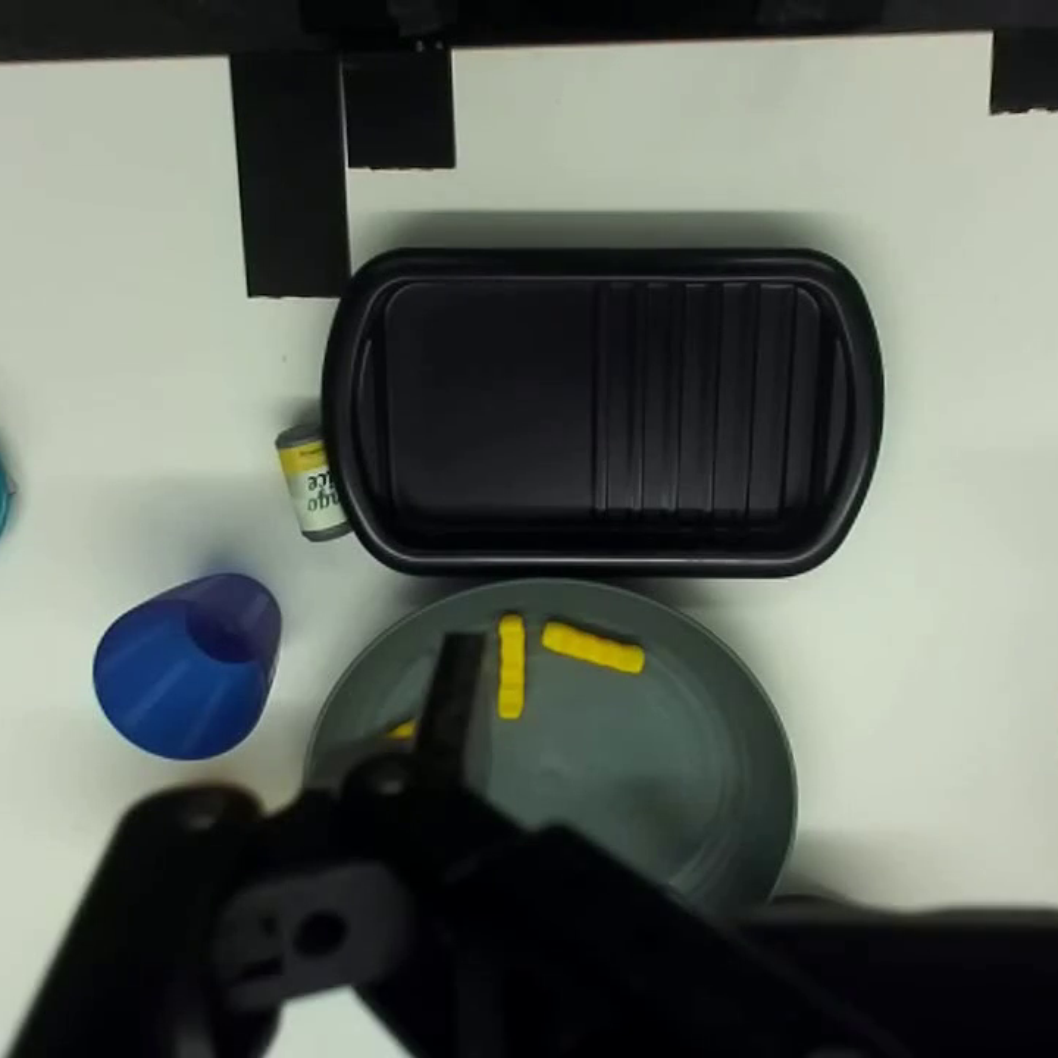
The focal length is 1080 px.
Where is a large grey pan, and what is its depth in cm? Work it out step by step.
Position in the image: (644, 758)
Edges: (368, 648), (796, 796)
Apparent size = sqrt((796 - 368)^2 + (796 - 648)^2) = 453 px
Actual size ≈ 22.9 cm
Depth = focal length * actual size / apparent size = 1080 * 22.9 / 453 = 54.6 cm
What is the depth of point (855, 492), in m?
0.510
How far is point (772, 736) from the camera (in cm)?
54.4
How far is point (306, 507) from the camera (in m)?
0.521
